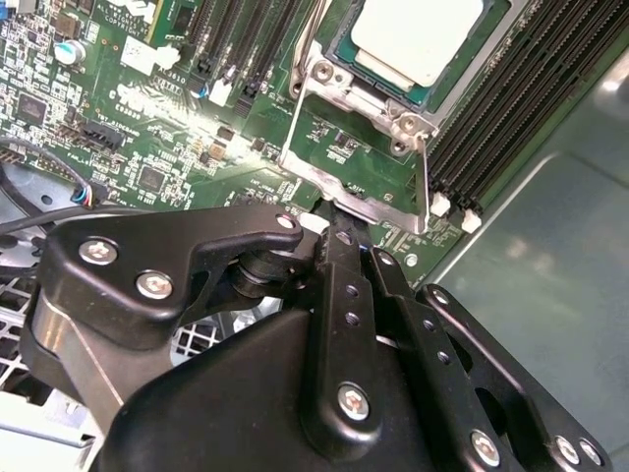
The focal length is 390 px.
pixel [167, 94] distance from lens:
17.4 centimeters
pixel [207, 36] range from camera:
15.9 centimeters
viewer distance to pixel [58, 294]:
6.6 centimeters
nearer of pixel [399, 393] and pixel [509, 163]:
Pixel [399, 393]
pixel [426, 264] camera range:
23.0 centimeters
